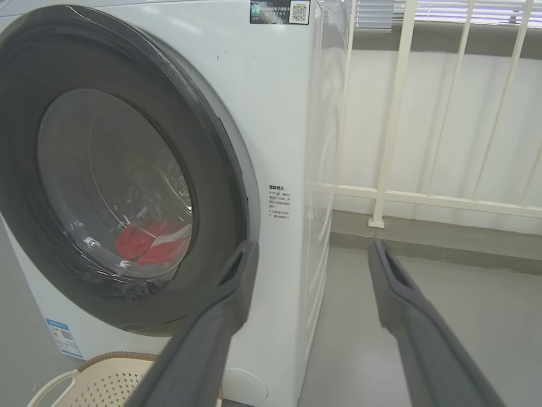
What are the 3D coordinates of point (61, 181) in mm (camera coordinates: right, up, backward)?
(-365, 37, -526)

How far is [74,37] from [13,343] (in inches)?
32.82

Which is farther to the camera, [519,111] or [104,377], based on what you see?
[519,111]

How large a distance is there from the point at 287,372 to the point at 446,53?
51.10 inches

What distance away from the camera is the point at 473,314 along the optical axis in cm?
79.9

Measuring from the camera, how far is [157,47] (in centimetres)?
31.8

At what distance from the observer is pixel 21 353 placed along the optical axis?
72.9 centimetres

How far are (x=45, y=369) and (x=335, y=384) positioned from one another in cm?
70.0

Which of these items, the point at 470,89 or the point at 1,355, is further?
the point at 470,89

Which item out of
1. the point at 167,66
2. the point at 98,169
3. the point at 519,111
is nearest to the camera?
the point at 167,66

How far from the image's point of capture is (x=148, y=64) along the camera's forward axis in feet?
1.075

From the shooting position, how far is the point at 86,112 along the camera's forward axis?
461mm

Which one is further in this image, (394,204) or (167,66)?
(394,204)

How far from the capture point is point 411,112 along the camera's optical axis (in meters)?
1.188

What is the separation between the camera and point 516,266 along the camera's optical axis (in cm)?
99.6

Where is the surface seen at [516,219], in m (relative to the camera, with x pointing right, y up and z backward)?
(1.167, -0.071, -1.176)

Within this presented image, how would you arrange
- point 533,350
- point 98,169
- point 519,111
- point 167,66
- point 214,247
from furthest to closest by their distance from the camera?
point 519,111 → point 533,350 → point 98,169 → point 214,247 → point 167,66

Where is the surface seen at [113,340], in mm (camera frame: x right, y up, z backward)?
(-334, -290, -601)

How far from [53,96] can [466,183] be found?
4.638 ft

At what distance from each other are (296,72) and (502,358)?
34.69 inches

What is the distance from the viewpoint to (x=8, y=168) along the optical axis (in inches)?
19.13

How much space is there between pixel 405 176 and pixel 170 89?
1.198 metres

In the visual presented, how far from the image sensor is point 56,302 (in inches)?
24.13
